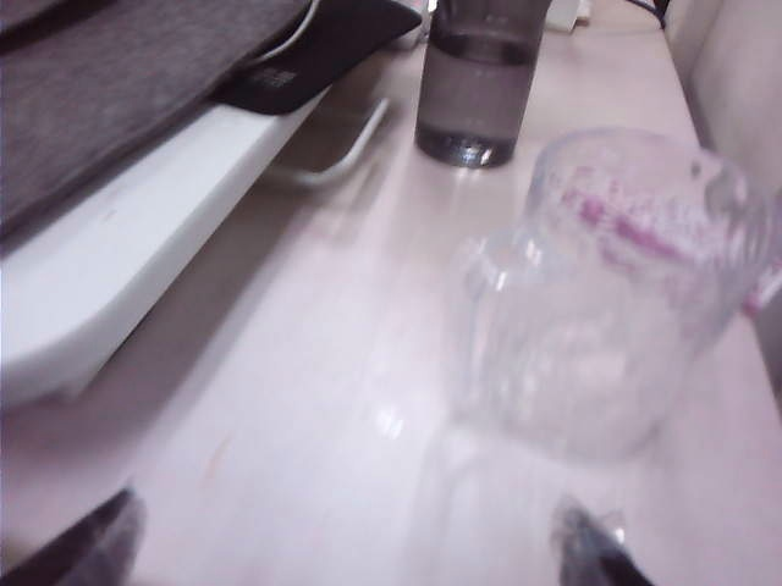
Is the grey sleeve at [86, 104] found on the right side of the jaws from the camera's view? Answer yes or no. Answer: no
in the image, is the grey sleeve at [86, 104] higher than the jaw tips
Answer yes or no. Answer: yes
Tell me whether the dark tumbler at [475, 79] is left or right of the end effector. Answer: right
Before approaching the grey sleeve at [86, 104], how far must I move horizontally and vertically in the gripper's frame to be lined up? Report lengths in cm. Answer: left by 12.9 centimetres; up by 3.4 centimetres
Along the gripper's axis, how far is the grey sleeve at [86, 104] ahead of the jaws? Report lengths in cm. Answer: 18.5 centimetres
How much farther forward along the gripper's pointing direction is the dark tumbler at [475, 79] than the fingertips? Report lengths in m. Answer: 0.308 metres
